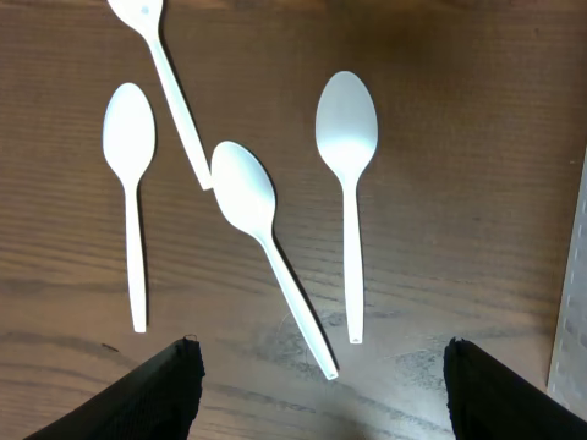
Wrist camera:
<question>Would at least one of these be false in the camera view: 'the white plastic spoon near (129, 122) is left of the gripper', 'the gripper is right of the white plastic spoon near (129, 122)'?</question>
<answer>no</answer>
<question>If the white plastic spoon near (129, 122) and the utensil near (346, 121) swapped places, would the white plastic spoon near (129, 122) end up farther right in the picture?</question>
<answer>yes</answer>
